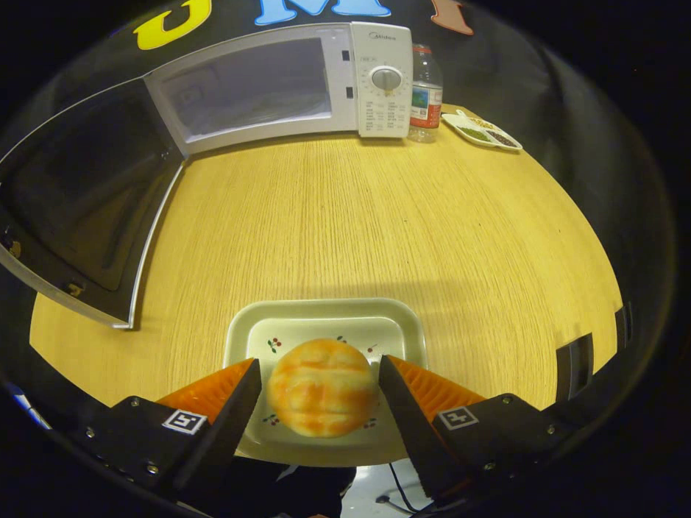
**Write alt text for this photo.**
A two-fingered gripper reaches around a round bun on a pale tray, with an open microwave behind it.

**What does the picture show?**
It shows a gripper at a round bun on a tray, on a wooden table with an open white microwave, a bottle and a divided dish.

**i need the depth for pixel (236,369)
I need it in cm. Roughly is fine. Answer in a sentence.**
From the lens, pixel (236,369) is about 12cm away.

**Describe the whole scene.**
A fisheye view looks over a light wooden table with a white microwave at the back, its door hanging open. A bottle with a red cap and a small divided dish stand to the right of the microwave. In front, a gripper with orange and black fingers is positioned around a golden bun on a pale rectangular tray decorated with small cherry-like prints.

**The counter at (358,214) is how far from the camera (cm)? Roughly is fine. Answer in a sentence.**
In camera coordinates, the counter at (358,214) has a depth of 26cm.

